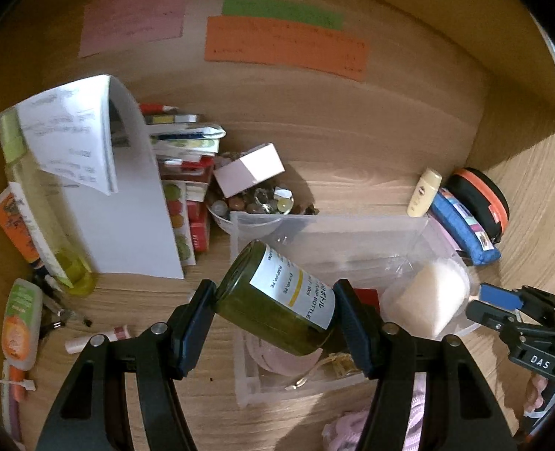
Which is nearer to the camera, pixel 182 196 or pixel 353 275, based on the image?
pixel 182 196

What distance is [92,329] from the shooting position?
159 millimetres

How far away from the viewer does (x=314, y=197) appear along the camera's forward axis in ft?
1.191

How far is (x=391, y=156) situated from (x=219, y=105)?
0.281m

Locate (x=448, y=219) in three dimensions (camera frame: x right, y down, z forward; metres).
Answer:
(0.301, -0.011, 0.318)

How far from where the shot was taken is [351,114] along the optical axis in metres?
0.282

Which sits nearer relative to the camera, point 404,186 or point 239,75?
point 239,75

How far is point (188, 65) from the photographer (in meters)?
0.204

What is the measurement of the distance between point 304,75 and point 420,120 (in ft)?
0.710

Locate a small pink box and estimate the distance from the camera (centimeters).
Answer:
(249, 168), 23.5 centimeters

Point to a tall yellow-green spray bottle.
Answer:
(39, 208)

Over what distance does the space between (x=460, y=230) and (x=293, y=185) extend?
0.971 ft

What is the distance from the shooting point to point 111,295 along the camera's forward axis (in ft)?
0.648

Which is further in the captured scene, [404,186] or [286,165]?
[404,186]

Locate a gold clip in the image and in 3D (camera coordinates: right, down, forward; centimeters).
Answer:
(334, 360), at (5.2, 12.2, 17.4)

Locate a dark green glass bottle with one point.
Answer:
(271, 312)

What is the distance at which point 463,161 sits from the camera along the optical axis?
360 millimetres

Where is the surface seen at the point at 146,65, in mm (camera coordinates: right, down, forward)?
(-156, -191, 188)

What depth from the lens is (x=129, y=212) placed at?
0.171 metres

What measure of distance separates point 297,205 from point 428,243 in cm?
20.8

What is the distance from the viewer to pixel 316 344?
9.2 centimetres
